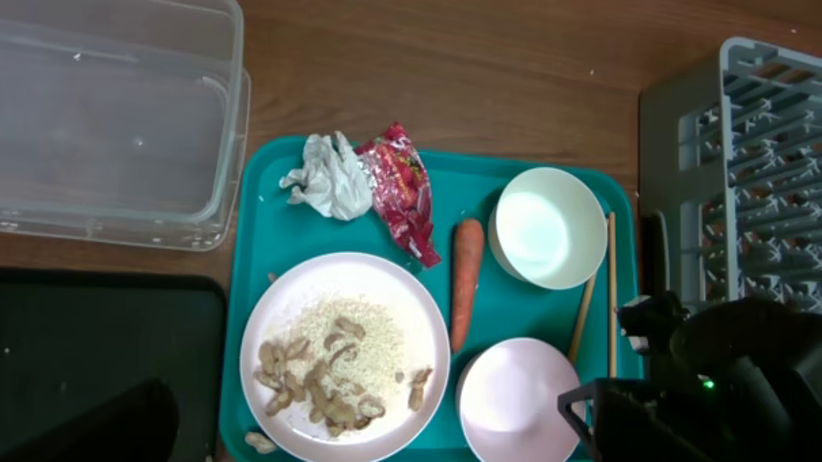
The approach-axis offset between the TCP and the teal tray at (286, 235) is 12.2 in.
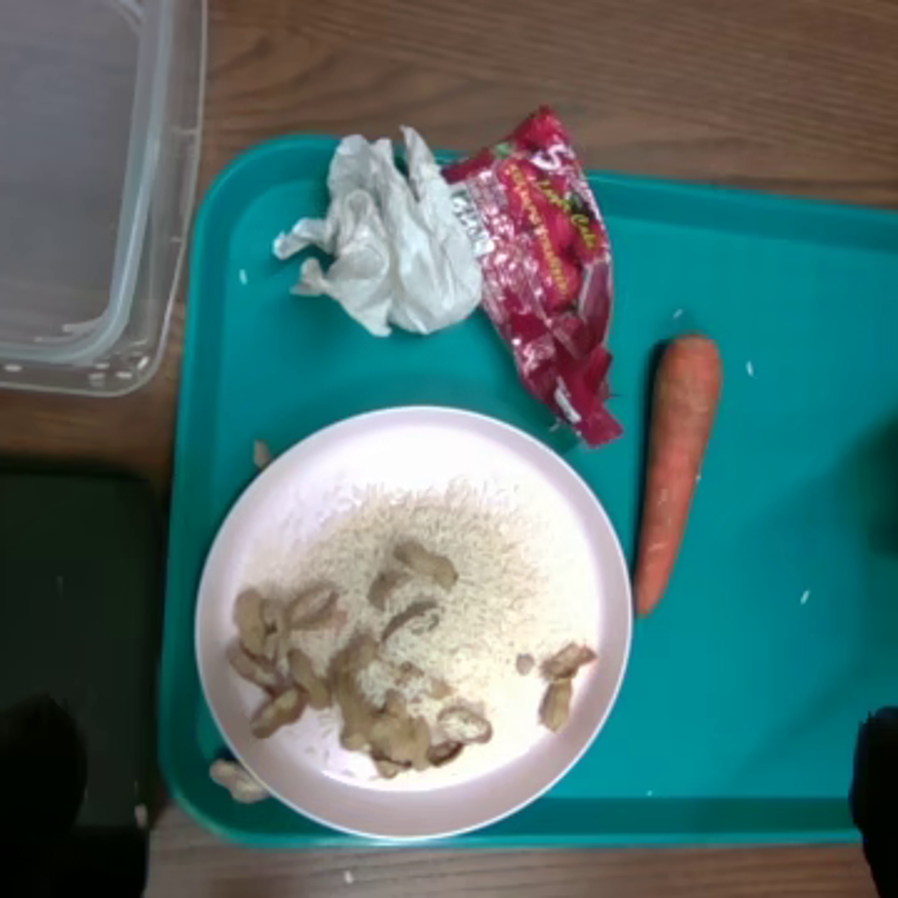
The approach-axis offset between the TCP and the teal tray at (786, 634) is 9.6 in.
